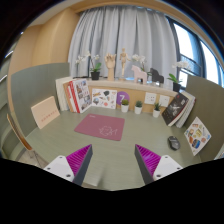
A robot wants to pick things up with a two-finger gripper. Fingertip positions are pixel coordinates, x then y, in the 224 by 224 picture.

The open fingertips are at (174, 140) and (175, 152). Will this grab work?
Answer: No

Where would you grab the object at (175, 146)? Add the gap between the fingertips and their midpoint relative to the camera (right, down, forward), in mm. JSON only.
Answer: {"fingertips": [[168, 146], [180, 146]], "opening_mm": 88, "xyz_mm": [323, 179, 336]}

